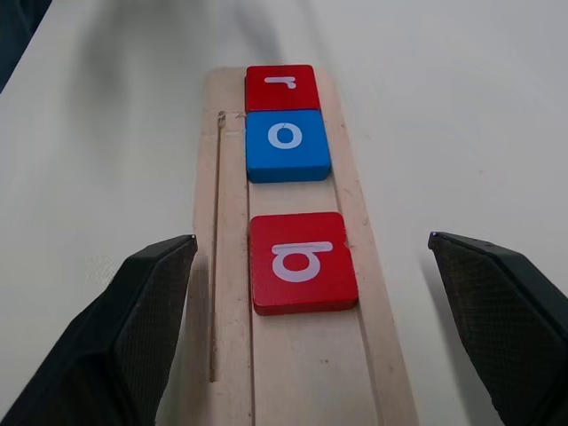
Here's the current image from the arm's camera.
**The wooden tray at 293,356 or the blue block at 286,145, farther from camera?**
The blue block lies farther out.

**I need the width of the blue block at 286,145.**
It's about 3.2 cm across.

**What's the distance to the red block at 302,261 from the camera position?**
Maybe 11.1 cm.

